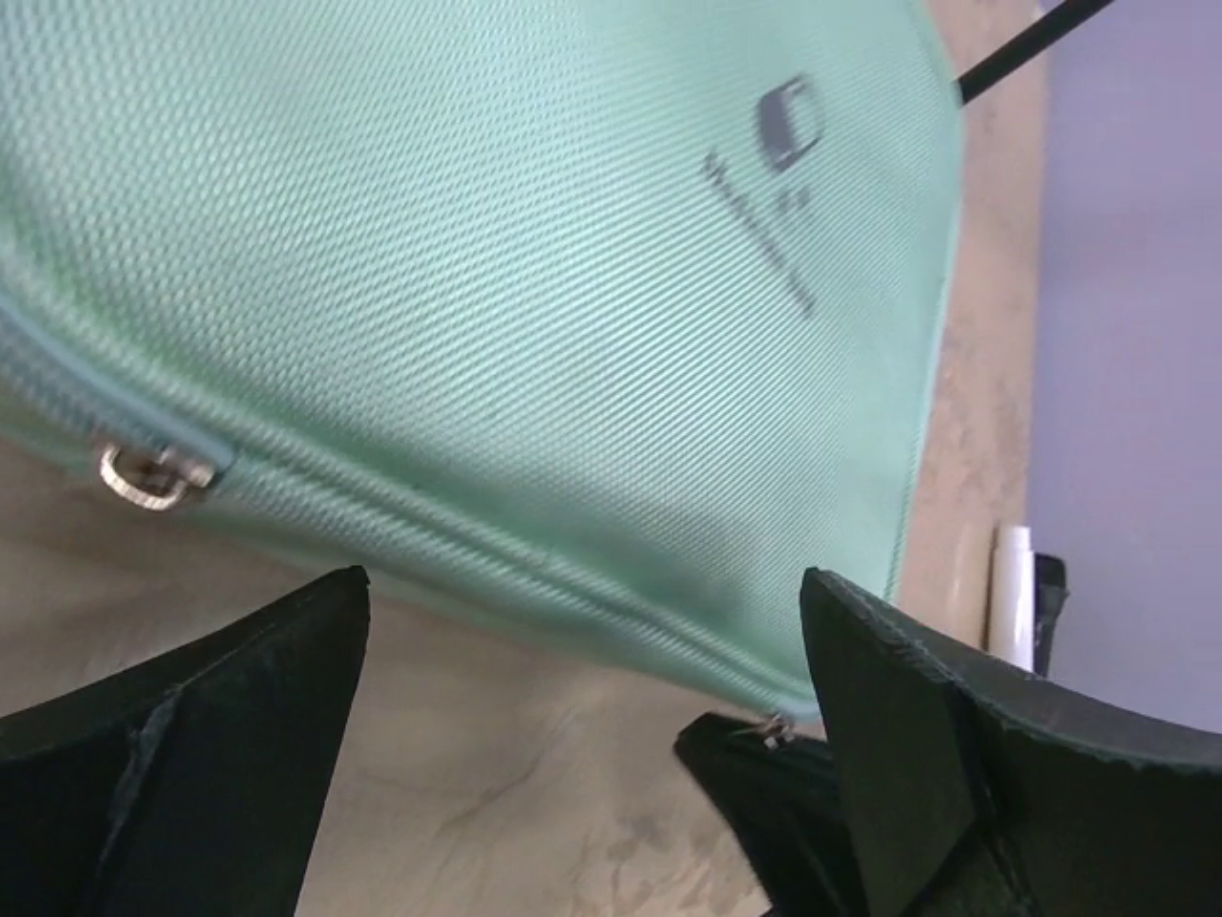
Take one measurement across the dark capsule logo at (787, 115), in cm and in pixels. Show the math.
Actual size ≈ 1.8 cm
Endpoints: (776, 88), (803, 155)
Size in pixels = √((803 − 776)² + (155 − 88)²) = 72 px
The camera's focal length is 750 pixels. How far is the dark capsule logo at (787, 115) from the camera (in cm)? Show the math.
Depth = focal length × actual size / size in pixels = 750 × 1.8 / 72 = 18.8 cm
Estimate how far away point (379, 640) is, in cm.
20.7
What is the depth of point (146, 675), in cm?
9.1
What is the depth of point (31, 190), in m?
0.09
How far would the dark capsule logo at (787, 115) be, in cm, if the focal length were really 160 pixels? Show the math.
Depth = focal length × actual size / size in pixels = 160 × 1.8 / 72 = 4.0 cm
